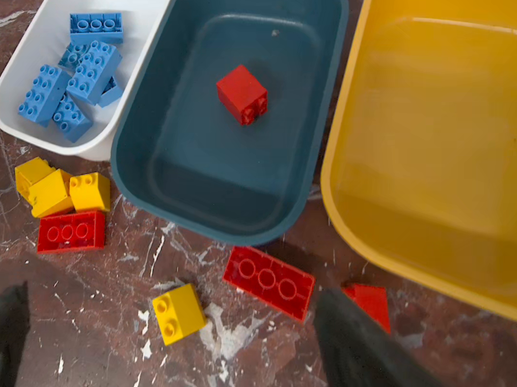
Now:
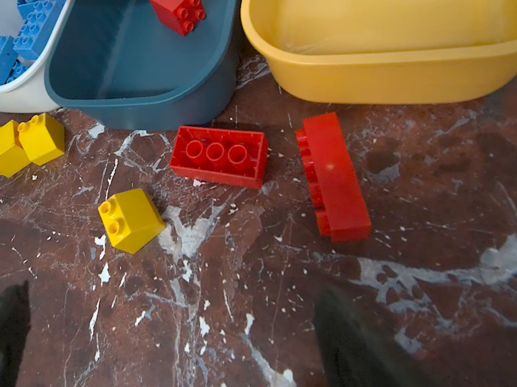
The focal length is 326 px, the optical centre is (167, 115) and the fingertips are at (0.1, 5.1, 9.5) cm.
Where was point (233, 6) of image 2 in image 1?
[315, 166]
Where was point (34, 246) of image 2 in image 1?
[77, 299]
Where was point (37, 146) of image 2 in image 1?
[86, 203]
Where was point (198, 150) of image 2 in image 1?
[251, 271]
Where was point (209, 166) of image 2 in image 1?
[259, 290]
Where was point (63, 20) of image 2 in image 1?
[130, 96]
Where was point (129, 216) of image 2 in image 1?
[182, 318]
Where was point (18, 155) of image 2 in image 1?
[65, 205]
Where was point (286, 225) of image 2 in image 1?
[317, 358]
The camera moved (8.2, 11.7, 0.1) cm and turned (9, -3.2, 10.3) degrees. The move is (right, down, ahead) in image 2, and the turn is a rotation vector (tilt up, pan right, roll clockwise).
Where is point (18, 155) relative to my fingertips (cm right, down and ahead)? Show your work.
Same point in image 1: (65, 205)
Lens distortion: small
With the camera's turn undone = (65, 205) rotated by (-9, 3.2, -10.3) degrees = (102, 277)
Shift in y = 277 − 155 = 122 px
Pixels from centre = 277 − 115 = 162 px
Depth = (focal length × move down − pixels from centre × move ahead) / shift = (326 × 11.7 − 162 × 0.1) / 122 = (3814.2 − 16.2) / 122 = 3798 / 122 = 31.1 cm
Right of the camera ≈ -14.3 cm
Down from the camera ≈ 3.6 cm
Offset = (right, down, depth) − fingertips = (-14.3, 3.6, 31.1) − (0.1, 5.1, 9.5) = (-14.4, -1.5, 21.6) cm
Between the fingers? no
